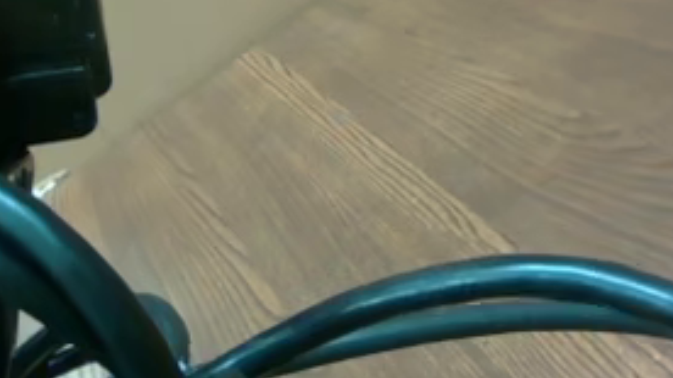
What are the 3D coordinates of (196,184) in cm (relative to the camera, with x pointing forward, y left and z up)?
(83.4, 15.0, 0.5)

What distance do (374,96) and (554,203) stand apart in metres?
0.26

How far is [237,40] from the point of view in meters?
1.02

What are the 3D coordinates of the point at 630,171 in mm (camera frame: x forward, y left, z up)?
(599, -202, 14)

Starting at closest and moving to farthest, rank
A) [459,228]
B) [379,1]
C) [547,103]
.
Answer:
[459,228] → [547,103] → [379,1]

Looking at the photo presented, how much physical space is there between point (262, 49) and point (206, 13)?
0.282 ft

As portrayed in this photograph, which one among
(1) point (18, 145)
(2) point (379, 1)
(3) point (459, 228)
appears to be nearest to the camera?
(1) point (18, 145)

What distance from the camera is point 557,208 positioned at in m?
0.60

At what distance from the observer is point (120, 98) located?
987 mm

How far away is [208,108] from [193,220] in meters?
0.21

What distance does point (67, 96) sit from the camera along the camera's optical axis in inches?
6.99

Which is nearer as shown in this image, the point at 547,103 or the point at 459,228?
the point at 459,228

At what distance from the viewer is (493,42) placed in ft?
2.59

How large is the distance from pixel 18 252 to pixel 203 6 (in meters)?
0.95

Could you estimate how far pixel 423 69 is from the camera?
0.81 metres

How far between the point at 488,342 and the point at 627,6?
36.6 centimetres

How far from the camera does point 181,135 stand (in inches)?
36.69

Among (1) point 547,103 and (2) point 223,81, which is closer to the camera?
(1) point 547,103

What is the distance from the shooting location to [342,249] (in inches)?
26.14

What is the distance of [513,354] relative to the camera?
529mm

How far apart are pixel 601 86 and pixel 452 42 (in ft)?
0.60

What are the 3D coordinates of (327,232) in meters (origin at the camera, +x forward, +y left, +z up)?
(0.689, 0.010, -0.036)
